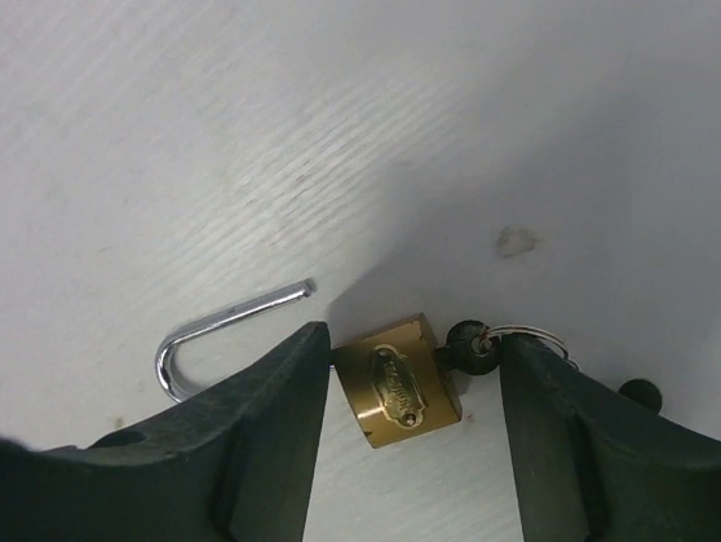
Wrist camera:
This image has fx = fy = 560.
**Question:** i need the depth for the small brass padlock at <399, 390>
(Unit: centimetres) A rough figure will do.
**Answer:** 14 centimetres.

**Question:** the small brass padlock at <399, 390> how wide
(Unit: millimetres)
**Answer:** 25 millimetres.

